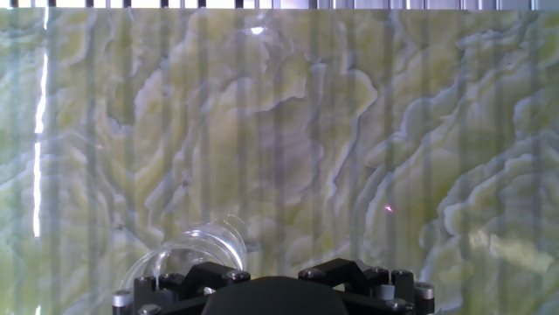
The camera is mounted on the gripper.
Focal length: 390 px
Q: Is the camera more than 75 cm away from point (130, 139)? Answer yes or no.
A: no
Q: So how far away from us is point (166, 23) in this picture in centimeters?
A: 42.6 cm
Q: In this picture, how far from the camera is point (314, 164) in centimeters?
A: 42.9 cm
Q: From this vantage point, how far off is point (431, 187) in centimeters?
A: 43.1 cm
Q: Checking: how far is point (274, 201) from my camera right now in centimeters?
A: 42.8 cm
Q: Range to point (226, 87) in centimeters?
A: 42.7 cm
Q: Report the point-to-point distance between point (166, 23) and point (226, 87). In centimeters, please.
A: 9.4 cm
